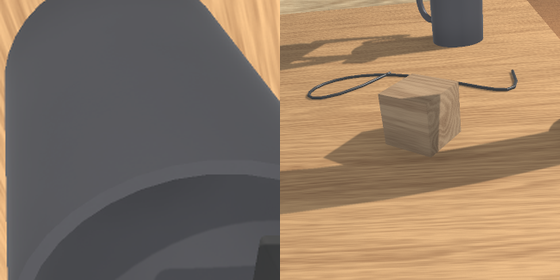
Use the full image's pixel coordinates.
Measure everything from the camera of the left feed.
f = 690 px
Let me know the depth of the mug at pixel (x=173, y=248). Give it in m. 0.219
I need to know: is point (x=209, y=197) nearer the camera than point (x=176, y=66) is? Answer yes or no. No
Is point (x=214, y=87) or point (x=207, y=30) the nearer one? point (x=214, y=87)
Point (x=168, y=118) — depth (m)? 0.140
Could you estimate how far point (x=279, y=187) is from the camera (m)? 0.198
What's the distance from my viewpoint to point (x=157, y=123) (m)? 0.138
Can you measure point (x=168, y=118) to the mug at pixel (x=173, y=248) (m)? 0.088
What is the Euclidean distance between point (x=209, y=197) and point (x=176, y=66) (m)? 0.078
